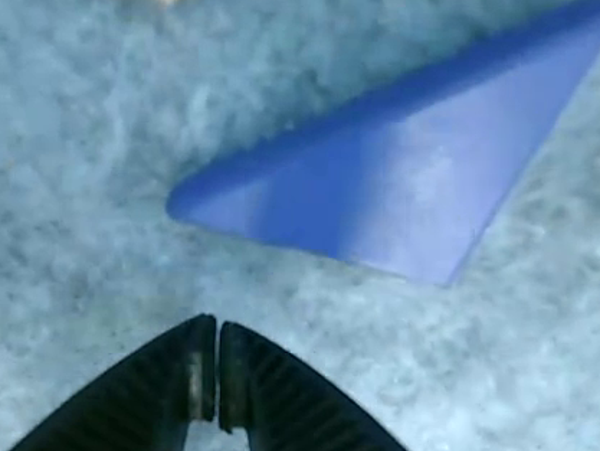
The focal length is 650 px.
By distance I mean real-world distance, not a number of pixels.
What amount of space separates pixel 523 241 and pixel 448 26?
1.61 inches

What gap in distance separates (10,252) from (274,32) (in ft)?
0.213

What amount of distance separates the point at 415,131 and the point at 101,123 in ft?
0.161

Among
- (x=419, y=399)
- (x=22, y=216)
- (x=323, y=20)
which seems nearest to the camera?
(x=323, y=20)

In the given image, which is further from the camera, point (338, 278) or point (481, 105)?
point (338, 278)

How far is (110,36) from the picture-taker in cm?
9.4

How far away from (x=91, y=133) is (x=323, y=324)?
56 millimetres

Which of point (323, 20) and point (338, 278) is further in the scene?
point (338, 278)

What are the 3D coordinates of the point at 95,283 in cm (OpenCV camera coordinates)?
(-3.9, 1.1, 12.2)

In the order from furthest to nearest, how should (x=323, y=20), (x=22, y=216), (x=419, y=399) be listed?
(x=419, y=399) → (x=22, y=216) → (x=323, y=20)

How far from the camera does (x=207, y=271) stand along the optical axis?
0.119 m

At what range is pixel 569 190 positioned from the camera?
10.7 cm

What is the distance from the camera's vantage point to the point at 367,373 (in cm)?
13.4

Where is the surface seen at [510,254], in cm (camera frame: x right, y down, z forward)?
(3.6, 0.5, 11.5)

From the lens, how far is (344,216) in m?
0.106

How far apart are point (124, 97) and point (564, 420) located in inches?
4.36

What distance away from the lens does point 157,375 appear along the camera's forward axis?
10.5 centimetres

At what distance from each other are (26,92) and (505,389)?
10.7 centimetres

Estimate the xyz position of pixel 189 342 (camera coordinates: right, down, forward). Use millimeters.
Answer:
(-20, 21, 114)

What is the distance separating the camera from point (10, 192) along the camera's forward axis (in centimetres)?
11.0

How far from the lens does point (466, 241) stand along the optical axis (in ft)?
0.361

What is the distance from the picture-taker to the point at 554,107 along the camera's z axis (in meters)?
0.095
